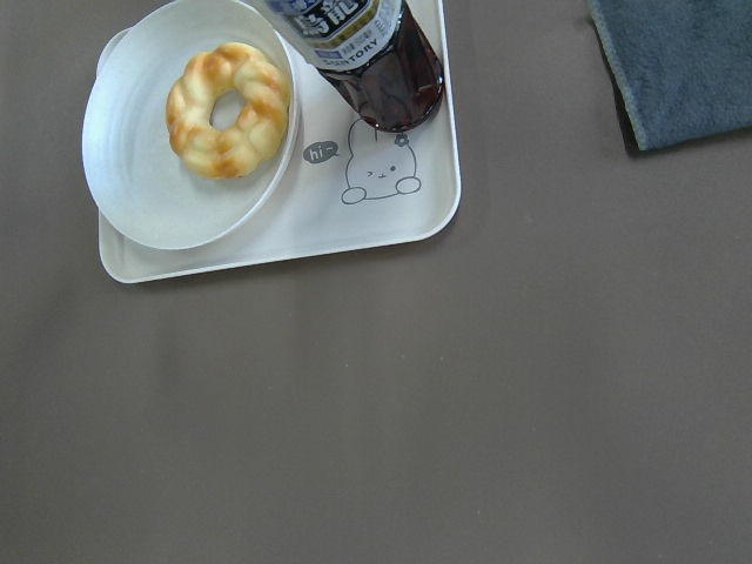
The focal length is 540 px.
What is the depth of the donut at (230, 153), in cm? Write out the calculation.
Real size ≈ 10.5 cm
Opposite edges: (227, 42), (227, 178)
Size in the image = 178 − 42 = 136 px
Distance = focal length × real size ÷ size in the image = 540 × 10.5 ÷ 136 = 41.7 cm
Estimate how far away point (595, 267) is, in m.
0.334
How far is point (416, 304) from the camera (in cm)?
37.0
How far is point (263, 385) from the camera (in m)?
0.403
